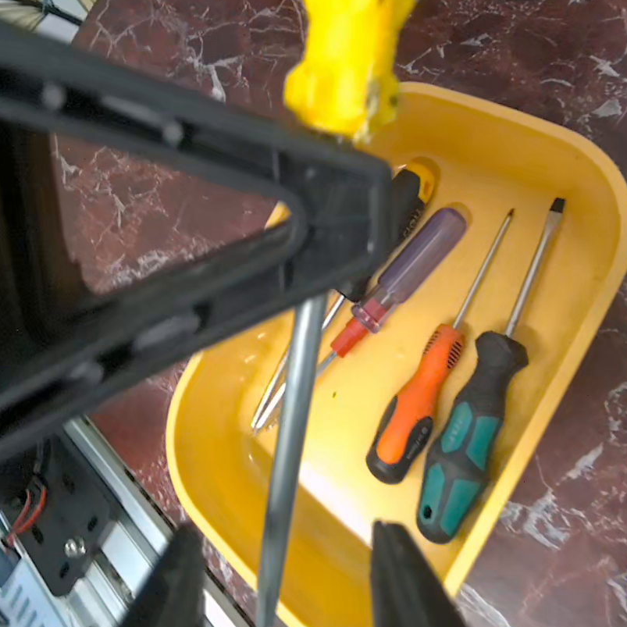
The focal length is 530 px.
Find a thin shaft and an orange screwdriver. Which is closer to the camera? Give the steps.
Thin shaft: at (509, 210), depth ≈ 30.2 cm
Orange screwdriver: at (404, 428), depth ≈ 27.1 cm
Comparison: 27.1 < 30.2
Closer: orange screwdriver
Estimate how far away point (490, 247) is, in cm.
30.2
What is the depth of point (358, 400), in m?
0.311
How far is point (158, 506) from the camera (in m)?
0.360
